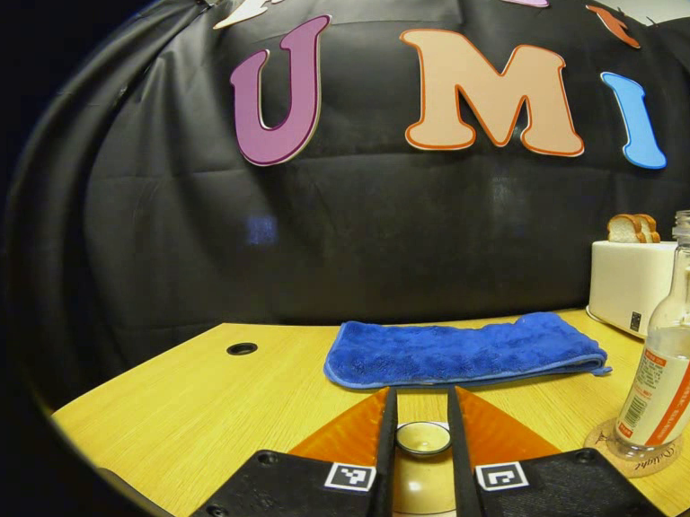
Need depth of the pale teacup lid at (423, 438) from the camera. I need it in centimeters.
around 10.4 cm
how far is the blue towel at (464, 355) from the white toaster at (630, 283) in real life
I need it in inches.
around 11.1 in
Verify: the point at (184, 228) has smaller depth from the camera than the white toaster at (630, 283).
no
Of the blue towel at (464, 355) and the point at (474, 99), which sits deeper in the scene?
the point at (474, 99)
